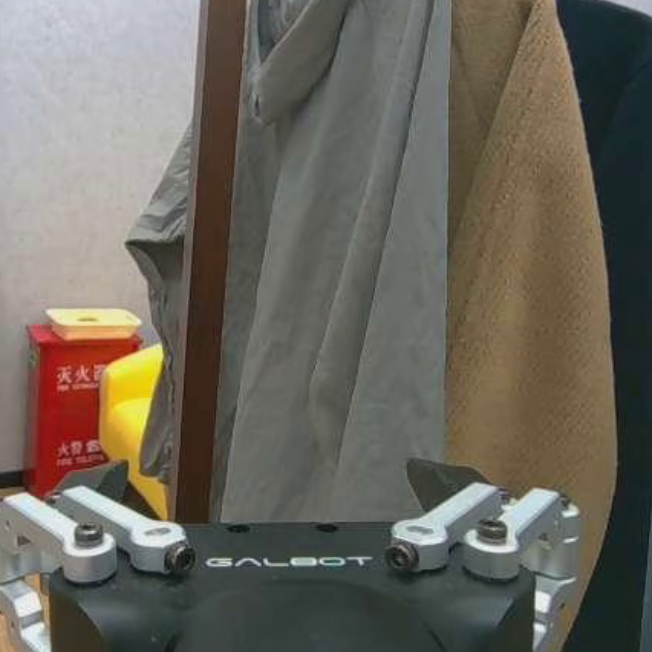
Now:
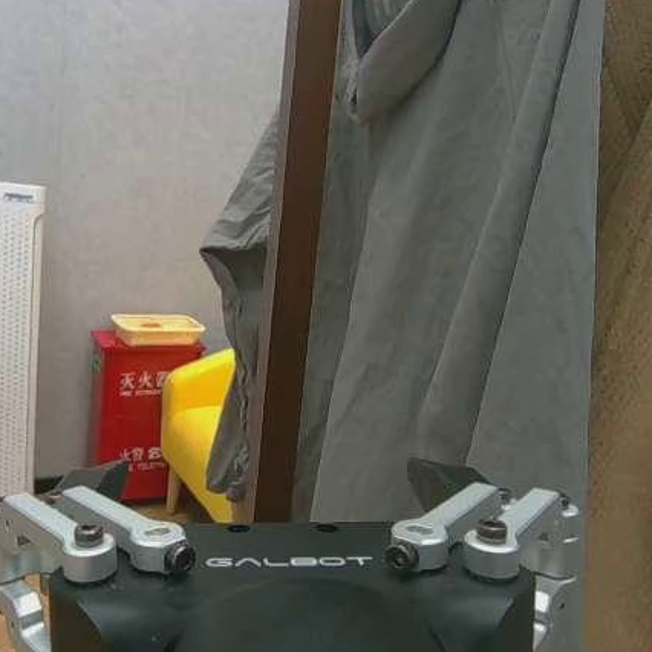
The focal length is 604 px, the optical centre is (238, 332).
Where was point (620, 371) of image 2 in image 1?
[473, 339]
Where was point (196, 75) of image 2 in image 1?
[128, 71]
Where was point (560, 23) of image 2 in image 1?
[416, 43]
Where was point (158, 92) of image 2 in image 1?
[90, 87]
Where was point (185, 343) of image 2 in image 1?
[122, 337]
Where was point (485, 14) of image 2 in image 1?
[364, 30]
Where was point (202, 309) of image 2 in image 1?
[139, 303]
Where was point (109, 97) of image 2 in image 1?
[40, 91]
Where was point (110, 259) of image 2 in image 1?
[45, 254]
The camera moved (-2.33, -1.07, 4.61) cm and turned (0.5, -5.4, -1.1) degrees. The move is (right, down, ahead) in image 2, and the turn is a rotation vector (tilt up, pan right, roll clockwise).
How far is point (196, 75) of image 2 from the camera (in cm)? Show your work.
In image 1: (128, 71)
Lens distortion: small
Corrected for the turn = (128, 71) rotated by (-0.5, 5.4, 1.1) degrees = (191, 79)
Parallax in x = 191 - 196 = -5 px, too small to triangulate
Depth ≈ 198.5 cm
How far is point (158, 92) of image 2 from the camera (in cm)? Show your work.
In image 1: (90, 87)
Lens distortion: small
Corrected for the turn = (90, 87) rotated by (-0.5, 5.4, 1.1) degrees = (154, 95)
Parallax in x = 154 - 158 = -4 px, too small to triangulate
Depth ≈ 194.3 cm
